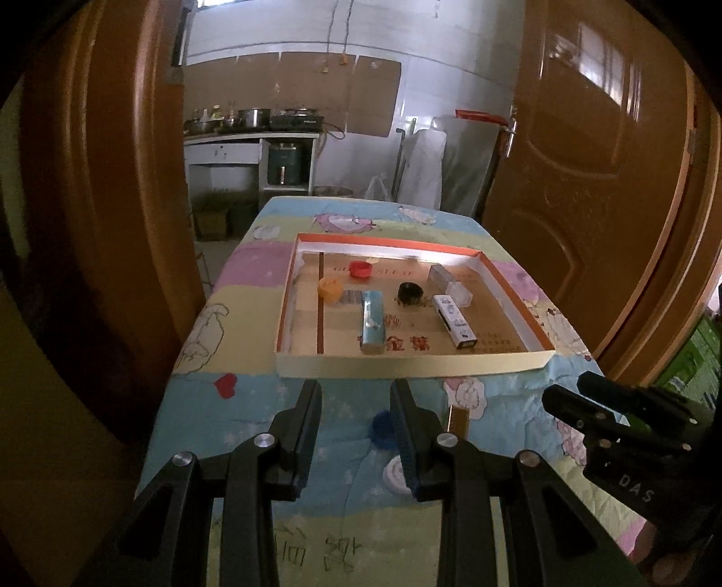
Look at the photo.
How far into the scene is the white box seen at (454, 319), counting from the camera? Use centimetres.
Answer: 29.9
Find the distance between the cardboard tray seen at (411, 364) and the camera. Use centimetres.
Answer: 23.2
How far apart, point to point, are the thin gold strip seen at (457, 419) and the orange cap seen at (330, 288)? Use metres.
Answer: 0.191
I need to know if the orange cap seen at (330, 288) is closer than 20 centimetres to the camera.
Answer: no
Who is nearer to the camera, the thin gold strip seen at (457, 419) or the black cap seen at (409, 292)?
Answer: thin gold strip
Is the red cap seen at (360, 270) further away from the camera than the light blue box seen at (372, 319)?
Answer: yes
